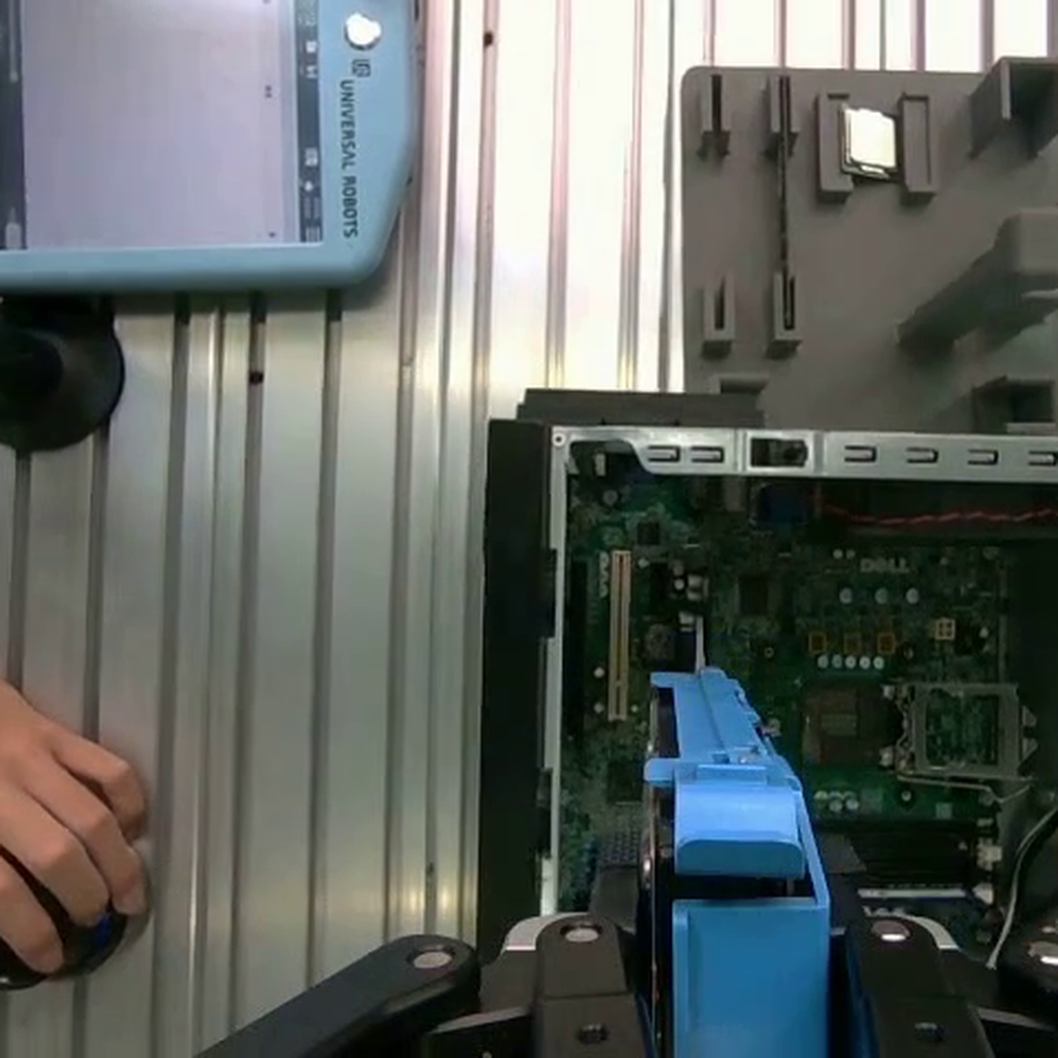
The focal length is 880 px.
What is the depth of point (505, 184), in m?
0.478
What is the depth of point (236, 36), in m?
0.440
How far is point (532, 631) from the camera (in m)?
0.297
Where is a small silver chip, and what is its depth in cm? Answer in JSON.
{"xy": [871, 133], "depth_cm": 47.1}
